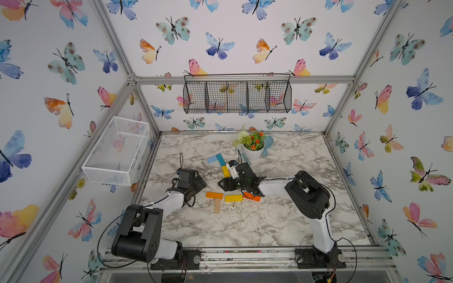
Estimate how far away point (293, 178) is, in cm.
58.9
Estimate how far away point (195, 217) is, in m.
0.875
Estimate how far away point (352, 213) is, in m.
0.887
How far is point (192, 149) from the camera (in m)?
1.144
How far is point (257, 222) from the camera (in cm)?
85.5
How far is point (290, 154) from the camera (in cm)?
112.5
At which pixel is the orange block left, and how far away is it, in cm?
(208, 194), 93.8 cm
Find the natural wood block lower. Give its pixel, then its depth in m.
(216, 209), 0.883 m
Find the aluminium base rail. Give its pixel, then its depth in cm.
(320, 260), 65.2 cm
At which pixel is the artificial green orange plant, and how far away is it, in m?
(255, 141), 0.984 m
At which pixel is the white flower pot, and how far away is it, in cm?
(254, 155), 103.6 cm
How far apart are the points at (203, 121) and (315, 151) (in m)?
0.766
